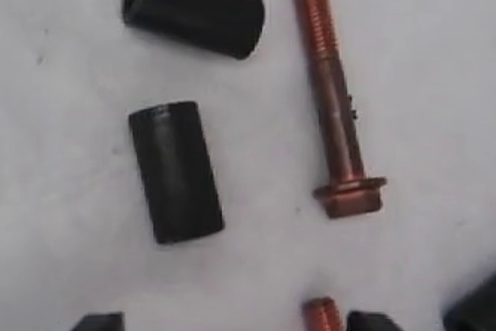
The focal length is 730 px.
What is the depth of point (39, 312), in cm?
16.6
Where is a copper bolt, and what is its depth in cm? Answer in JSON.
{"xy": [338, 93], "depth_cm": 19.4}
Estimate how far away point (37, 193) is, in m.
0.169
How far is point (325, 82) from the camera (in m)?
0.194
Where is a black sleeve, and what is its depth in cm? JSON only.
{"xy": [176, 172], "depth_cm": 17.0}
